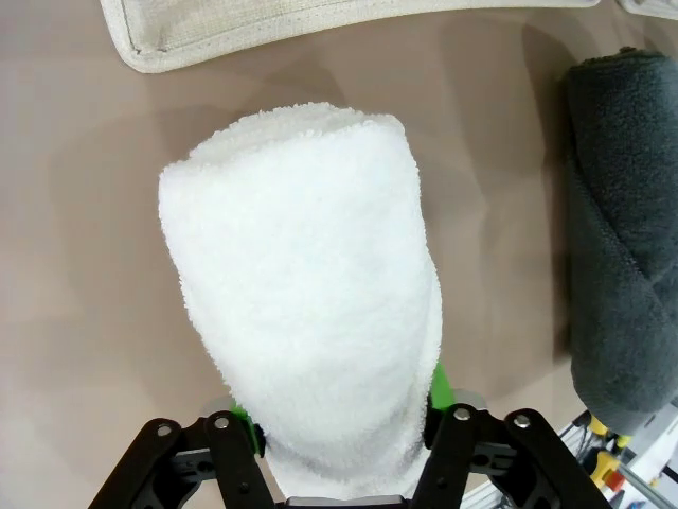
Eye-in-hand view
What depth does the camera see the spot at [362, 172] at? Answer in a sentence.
The spot at [362, 172] is at a depth of 0.083 m.
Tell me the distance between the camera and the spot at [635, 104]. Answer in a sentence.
Looking through the camera, the spot at [635, 104] is about 0.126 m away.
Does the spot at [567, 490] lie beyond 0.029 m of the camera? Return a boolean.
True
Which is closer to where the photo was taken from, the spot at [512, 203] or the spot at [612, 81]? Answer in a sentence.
For the spot at [512, 203] versus the spot at [612, 81], closer to the camera is the spot at [612, 81].
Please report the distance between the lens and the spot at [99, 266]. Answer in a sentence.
The distance between the camera and the spot at [99, 266] comes out to 0.142 m.
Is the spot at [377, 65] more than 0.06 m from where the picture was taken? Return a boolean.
True
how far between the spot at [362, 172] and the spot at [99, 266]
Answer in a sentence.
Going straight from the spot at [362, 172] to the spot at [99, 266] covers 0.124 m.
